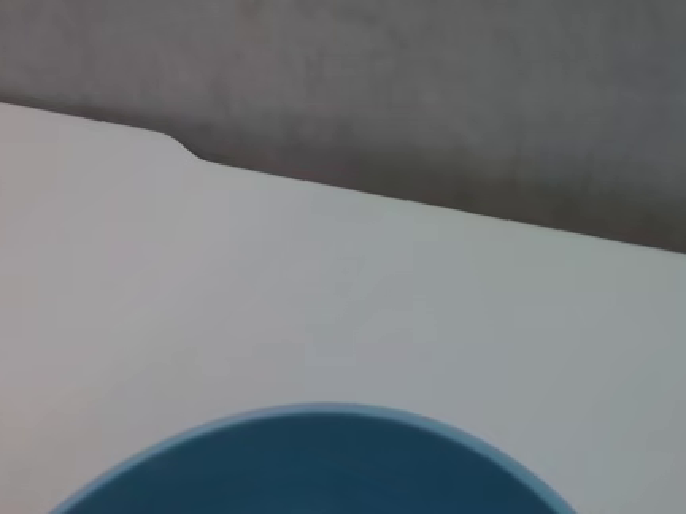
Let me know the depth of point column 485, row 294. Roughly is fine. Spell it out.
Four hundred eighty-two millimetres
Give the depth of point column 308, row 70 relative to the camera. Roughly is fine. Spell it out.
Five hundred eighty-five millimetres
Depth estimate for point column 639, row 84, please. Roughly is fine. Spell it out.
Four hundred ninety-five millimetres
what depth is point column 623, row 379 at
Roughly is fine. Spell it out.
Four hundred twenty-two millimetres
Ranking point column 96, row 18 and point column 480, row 34 by distance from the camera, which comes out farther?
Point column 96, row 18
